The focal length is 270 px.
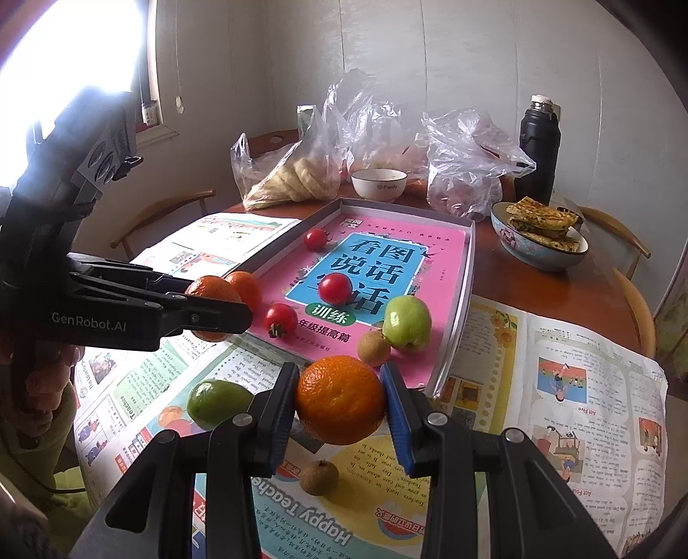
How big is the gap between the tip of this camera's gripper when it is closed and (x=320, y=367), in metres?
0.026

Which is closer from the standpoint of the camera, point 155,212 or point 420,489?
point 420,489

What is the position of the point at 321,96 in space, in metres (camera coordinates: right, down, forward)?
(-0.097, -1.017, 1.030)

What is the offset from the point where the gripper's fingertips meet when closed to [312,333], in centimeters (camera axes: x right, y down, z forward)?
(-2.6, -0.8, 10.1)

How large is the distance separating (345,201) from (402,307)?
0.289 m

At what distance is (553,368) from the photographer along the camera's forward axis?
0.185 meters

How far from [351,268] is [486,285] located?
0.542 ft

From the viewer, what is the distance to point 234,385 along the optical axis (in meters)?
0.160

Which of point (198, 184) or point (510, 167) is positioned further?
point (198, 184)

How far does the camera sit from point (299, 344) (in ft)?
0.723

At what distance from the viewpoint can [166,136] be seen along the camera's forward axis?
76.4 cm

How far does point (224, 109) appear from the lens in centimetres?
93.9

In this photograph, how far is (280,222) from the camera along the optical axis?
18.14 inches

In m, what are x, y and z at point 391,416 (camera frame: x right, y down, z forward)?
(0.019, 0.043, 0.091)

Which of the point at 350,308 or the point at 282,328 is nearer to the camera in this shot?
the point at 282,328

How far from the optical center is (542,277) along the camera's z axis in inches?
11.65

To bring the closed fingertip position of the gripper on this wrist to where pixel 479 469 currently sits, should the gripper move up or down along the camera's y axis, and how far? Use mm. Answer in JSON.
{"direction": "down", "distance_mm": 17}

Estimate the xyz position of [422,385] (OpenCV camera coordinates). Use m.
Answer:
(0.058, 0.060, 0.175)

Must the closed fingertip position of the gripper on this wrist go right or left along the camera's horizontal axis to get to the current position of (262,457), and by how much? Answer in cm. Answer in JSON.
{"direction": "left", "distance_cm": 2.4}

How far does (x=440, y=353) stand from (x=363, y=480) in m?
0.116

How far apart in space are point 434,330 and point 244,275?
18.2 cm

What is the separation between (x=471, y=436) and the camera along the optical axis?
0.227ft

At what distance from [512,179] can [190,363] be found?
2.245 ft

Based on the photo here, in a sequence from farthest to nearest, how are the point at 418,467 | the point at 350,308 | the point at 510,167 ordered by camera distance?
the point at 510,167 → the point at 350,308 → the point at 418,467

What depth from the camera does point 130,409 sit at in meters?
0.171

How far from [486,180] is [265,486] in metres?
0.489

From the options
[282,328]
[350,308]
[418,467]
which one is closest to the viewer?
[418,467]
